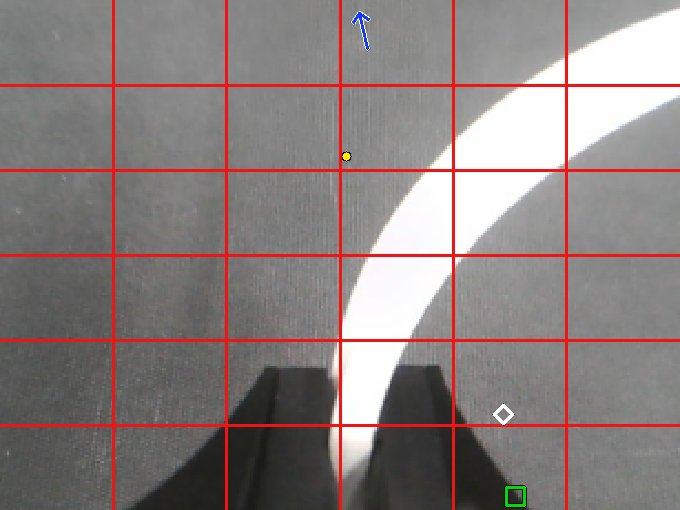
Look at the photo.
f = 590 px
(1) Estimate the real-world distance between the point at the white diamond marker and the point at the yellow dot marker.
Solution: About 0.151 m
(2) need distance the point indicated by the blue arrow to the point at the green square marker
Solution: About 0.307 m
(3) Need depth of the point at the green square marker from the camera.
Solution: About 0.074 m
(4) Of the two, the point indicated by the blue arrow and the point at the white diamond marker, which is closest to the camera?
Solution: The point at the white diamond marker
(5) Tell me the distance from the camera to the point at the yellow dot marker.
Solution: About 0.313 m
